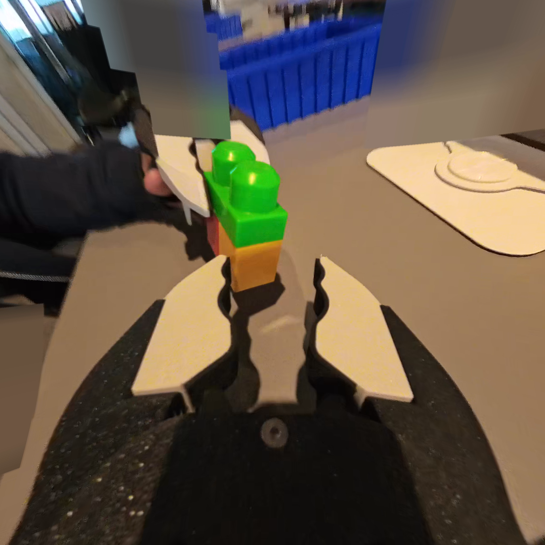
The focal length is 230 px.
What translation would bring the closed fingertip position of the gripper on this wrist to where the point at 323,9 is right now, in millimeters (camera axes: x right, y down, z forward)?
(558, -2877, 2361)

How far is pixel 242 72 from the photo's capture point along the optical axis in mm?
365

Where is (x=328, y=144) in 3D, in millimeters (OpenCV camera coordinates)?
(92, -212, 378)

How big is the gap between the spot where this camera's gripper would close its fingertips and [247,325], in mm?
79

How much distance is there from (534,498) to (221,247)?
8.45 inches

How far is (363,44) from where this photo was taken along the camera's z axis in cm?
40.8

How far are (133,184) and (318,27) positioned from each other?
2.062ft

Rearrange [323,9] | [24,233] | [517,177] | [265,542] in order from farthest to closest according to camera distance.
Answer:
[323,9] > [24,233] > [517,177] > [265,542]

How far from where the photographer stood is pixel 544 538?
0.341ft

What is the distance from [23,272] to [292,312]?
311 millimetres

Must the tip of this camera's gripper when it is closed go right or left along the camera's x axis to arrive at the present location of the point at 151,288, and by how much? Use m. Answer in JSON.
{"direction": "left", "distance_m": 0.130}

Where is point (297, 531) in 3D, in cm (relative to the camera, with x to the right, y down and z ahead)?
(0.4, 4.3, 3.8)

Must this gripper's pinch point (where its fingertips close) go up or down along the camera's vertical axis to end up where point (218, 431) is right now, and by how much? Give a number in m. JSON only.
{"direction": "down", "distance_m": 0.043}

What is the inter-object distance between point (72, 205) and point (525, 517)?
46.7 cm

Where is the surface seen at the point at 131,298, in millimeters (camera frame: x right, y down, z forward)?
(-148, 27, 241)

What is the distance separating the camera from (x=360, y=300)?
95 mm

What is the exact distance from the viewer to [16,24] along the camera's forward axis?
2948 millimetres

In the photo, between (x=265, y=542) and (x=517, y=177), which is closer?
(x=265, y=542)

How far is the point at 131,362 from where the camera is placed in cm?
6.8

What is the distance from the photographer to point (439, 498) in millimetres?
42

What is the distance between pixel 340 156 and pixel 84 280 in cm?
38.3

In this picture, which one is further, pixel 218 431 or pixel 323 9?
pixel 323 9

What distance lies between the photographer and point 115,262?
28.2 centimetres

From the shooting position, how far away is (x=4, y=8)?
2916 mm

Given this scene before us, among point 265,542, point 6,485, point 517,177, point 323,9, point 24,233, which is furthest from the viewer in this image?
point 323,9

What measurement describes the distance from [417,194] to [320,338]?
0.261 m

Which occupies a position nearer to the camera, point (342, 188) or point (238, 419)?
point (238, 419)
